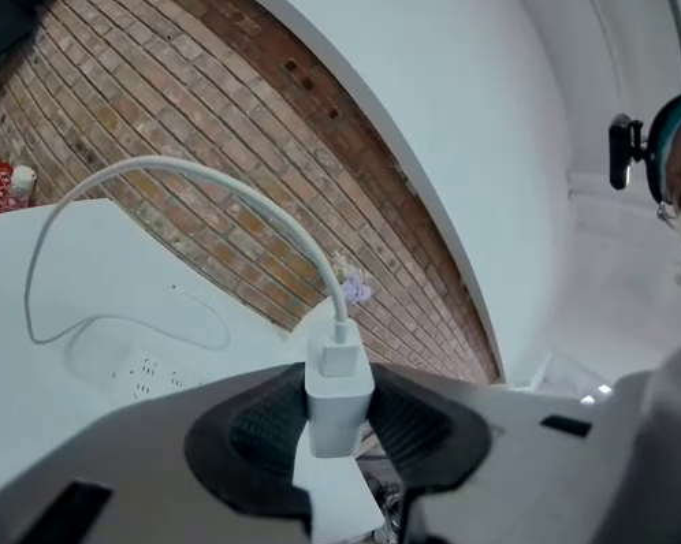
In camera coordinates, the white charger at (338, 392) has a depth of 0.087 m.
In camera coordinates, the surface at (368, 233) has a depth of 0.719 m.
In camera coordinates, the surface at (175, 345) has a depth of 0.299 m.
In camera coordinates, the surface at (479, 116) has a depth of 0.566 m.
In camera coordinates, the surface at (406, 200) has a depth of 0.731 m.
